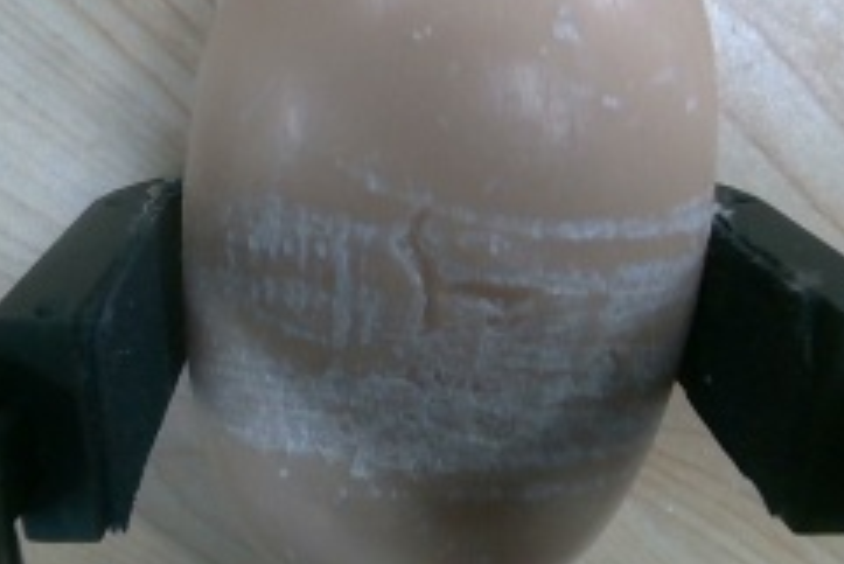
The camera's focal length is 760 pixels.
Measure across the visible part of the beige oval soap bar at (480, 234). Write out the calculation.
True size ≈ 5.2 cm
Endpoints: (187, 234), (705, 234)
Apparent size = 705 − 187 = 518 px
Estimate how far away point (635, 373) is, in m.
0.078
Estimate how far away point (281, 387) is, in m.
0.078
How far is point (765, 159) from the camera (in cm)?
9.8
